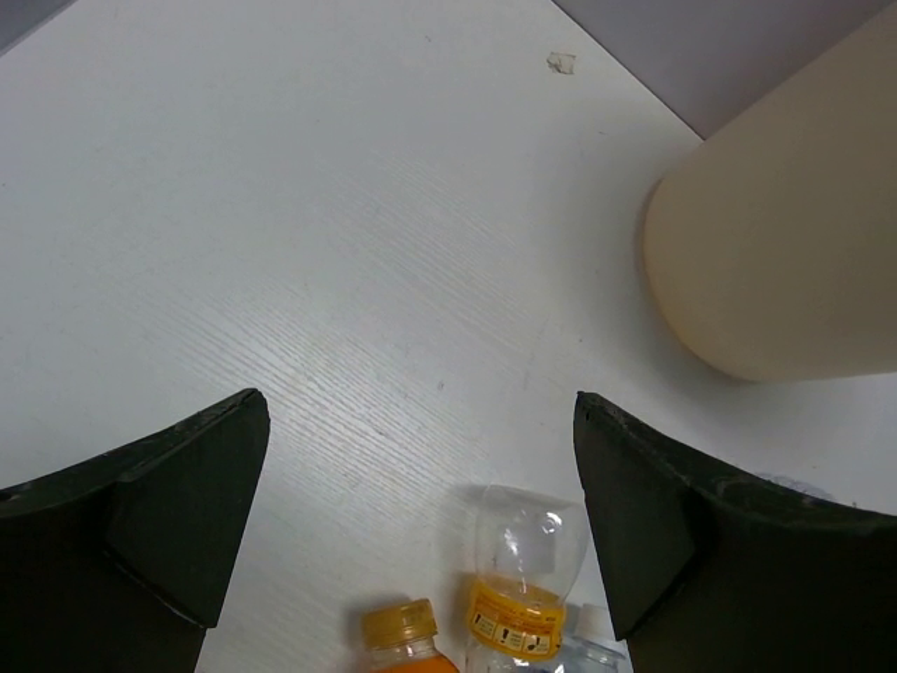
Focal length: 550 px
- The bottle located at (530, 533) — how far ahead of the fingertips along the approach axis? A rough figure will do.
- 50 mm
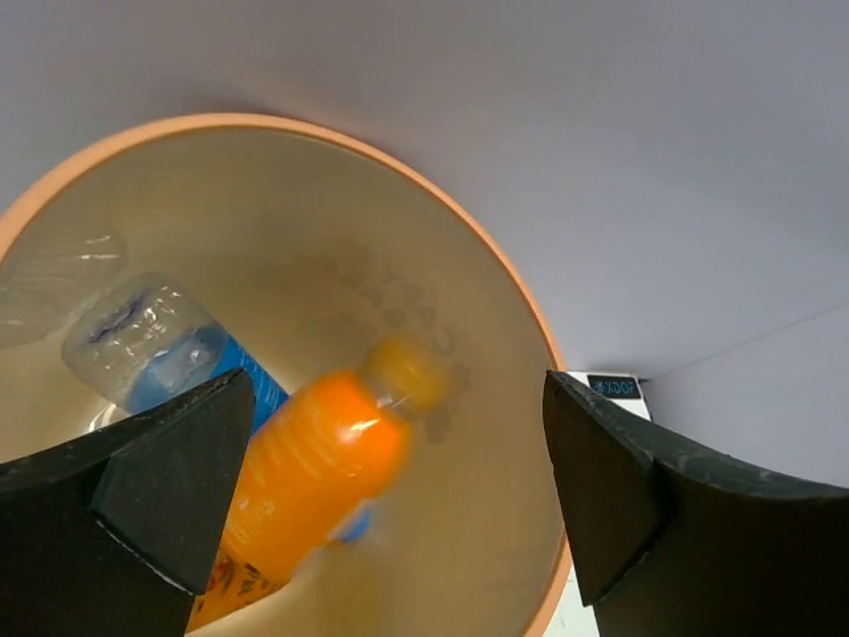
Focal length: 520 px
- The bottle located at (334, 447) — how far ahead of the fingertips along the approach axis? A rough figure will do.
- 16 mm
